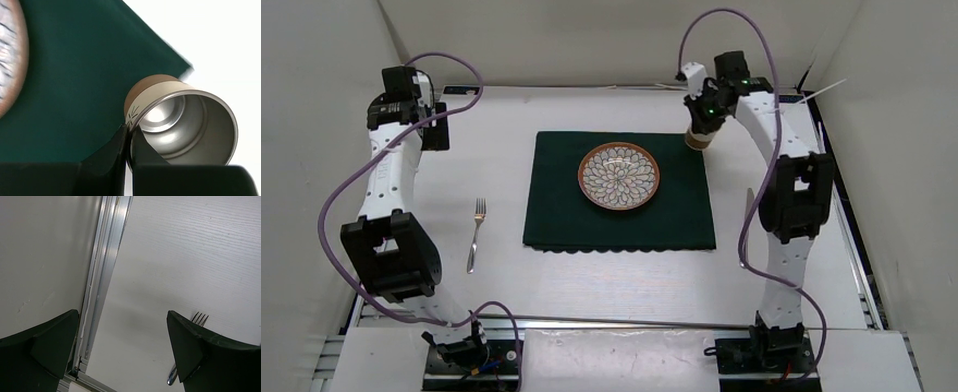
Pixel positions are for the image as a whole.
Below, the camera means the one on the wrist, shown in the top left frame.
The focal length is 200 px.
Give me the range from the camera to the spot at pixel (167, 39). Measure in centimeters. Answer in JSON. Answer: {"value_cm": 23.6}
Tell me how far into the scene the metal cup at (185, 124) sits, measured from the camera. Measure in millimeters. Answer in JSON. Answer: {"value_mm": 189}
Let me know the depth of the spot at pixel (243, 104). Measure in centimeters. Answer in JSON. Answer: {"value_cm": 25.2}
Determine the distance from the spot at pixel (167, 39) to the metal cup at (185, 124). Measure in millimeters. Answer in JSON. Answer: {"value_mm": 105}
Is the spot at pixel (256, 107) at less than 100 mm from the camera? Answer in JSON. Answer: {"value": false}
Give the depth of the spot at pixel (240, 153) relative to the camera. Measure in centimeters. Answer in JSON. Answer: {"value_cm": 26.6}
